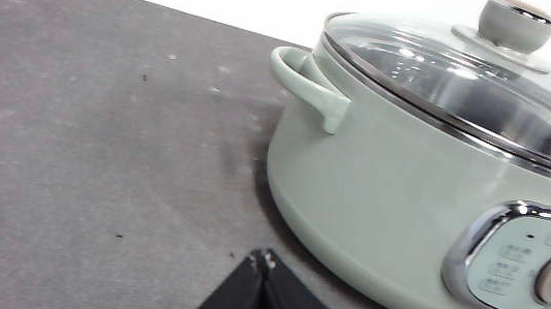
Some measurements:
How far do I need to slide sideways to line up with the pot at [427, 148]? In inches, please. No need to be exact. About 4 in right.
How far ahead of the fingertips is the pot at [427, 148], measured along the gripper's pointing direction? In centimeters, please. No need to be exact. About 13 cm.
